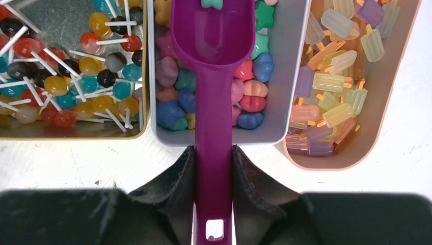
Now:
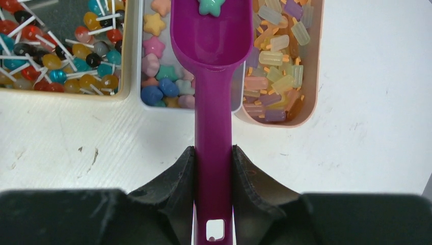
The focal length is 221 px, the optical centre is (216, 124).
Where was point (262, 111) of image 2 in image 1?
[306, 144]
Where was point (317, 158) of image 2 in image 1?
[357, 185]
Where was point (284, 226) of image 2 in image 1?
on the gripper
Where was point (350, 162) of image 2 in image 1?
[393, 189]
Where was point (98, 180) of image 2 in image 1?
hidden
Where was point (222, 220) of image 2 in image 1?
moved
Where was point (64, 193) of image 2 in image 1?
on the gripper
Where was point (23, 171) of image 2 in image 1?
hidden
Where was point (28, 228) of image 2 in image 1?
on the gripper
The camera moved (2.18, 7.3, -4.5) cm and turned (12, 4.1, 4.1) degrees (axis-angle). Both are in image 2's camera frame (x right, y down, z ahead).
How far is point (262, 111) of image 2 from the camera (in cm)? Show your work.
Match in image 1: (306, 144)
Lens distortion: small
With the camera's turn undone = (306, 144) rotated by (-12, -4.1, -4.1) degrees = (294, 185)
Disparity in y = 185 - 111 = 74 px
Pixels from centre = 185 - 124 = 61 px
Depth = (focal length * move down - pixels from centre * move ahead) / disparity = (221 * 7.3 - 61 * (-4.5)) / 74 = (1613.3 - (-274.5)) / 74 = 1887.8 / 74 = 25.5 cm
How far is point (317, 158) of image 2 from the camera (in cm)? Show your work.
Match in image 1: (357, 185)
Lens distortion: small
With the camera's turn undone = (357, 185) rotated by (-12, -4.1, -4.1) degrees = (351, 224)
Disparity in y = 224 - 158 = 66 px
Pixels from centre = 224 - 124 = 100 px
Depth = (focal length * move down - pixels from centre * move ahead) / disparity = (221 * 7.3 - 100 * (-4.5)) / 66 = (1613.3 - (-450)) / 66 = 2063.3 / 66 = 31.3 cm
